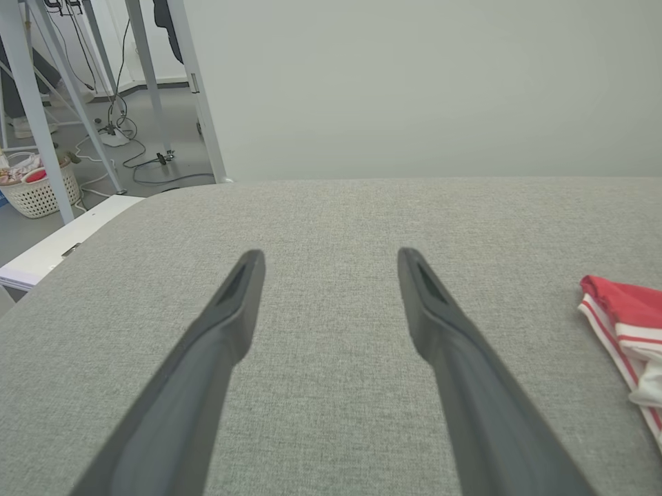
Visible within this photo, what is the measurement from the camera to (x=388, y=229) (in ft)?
1.050

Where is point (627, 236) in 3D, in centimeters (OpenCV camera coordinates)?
(25.5, -1.0, 29.0)

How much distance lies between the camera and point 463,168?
64.2cm

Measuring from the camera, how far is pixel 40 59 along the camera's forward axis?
6.101 ft

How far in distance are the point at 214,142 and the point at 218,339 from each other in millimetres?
692

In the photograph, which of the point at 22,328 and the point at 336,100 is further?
the point at 336,100

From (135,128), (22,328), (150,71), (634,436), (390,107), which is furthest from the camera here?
(135,128)

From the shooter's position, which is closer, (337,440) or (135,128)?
(337,440)

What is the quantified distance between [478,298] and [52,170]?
115.0 centimetres

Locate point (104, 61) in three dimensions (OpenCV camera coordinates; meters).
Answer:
(-1.412, -1.166, 1.961)

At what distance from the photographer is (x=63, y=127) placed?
2082 mm

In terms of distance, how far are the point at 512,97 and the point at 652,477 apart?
21.89 inches

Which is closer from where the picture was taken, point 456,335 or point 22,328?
point 456,335

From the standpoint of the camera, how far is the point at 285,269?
0.285m

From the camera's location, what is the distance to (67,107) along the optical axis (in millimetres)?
2026

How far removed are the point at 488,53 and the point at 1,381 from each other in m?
0.693

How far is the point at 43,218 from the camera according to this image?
47.74 inches

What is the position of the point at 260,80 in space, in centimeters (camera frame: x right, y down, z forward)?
(-12.7, -30.3, 59.2)

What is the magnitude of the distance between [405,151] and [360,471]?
1.868ft

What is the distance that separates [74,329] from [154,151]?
1632mm

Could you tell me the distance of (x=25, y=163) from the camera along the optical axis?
3.921 ft

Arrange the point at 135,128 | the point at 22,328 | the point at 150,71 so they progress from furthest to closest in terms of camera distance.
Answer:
the point at 135,128 → the point at 150,71 → the point at 22,328

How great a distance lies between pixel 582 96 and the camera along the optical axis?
538 millimetres
